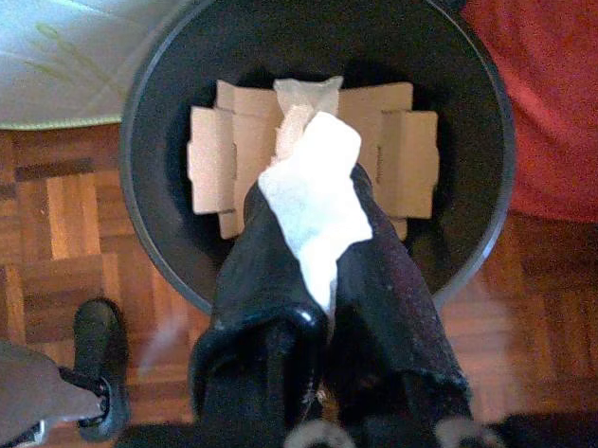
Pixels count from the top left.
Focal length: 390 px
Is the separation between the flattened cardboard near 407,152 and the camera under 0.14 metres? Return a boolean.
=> false
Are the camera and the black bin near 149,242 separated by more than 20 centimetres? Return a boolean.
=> true
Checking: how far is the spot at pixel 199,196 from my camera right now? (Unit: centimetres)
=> 35.9 centimetres
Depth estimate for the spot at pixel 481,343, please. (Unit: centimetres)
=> 56.2 centimetres
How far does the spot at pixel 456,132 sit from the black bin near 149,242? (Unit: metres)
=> 0.260 metres
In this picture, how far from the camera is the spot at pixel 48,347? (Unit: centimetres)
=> 57.0 centimetres
